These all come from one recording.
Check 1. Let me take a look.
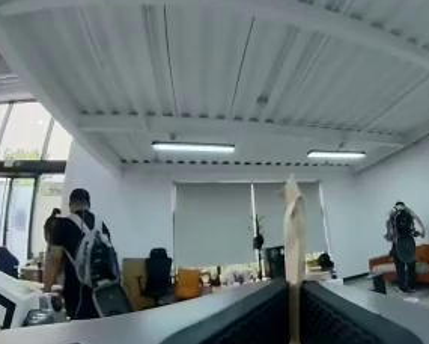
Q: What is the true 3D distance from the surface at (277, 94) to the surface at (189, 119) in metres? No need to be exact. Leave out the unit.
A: 1.3
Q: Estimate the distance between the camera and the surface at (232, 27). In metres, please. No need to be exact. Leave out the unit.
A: 1.9
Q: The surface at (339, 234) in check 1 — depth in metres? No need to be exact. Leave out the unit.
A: 4.8
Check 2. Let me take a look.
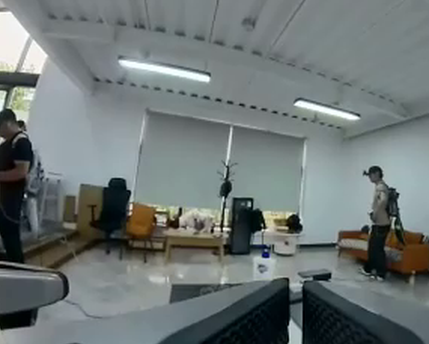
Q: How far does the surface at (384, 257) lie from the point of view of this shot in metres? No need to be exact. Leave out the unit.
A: 2.5
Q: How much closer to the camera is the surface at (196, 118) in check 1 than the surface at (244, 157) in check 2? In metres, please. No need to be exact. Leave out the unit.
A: 1.6
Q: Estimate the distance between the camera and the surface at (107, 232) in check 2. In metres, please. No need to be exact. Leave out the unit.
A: 4.2
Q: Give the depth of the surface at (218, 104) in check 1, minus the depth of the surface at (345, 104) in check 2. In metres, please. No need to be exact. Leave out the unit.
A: -0.6
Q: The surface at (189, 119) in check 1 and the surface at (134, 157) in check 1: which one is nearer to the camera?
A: surface at (189, 119) in check 1
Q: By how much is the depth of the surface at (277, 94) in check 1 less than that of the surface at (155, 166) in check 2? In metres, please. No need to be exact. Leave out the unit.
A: 2.0
